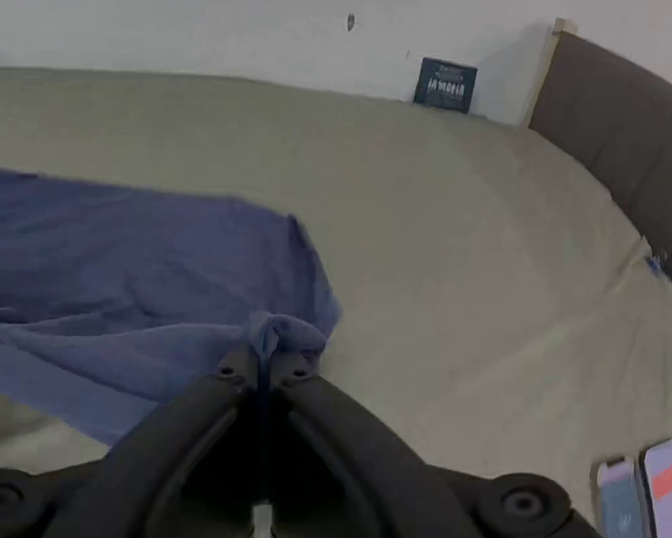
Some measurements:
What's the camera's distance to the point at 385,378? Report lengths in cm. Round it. 35 cm
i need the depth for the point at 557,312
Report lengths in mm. 446 mm
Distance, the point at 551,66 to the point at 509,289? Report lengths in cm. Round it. 80 cm
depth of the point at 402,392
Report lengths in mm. 344 mm
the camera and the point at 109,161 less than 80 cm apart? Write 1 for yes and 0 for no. 1
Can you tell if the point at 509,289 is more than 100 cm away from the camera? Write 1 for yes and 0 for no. 0
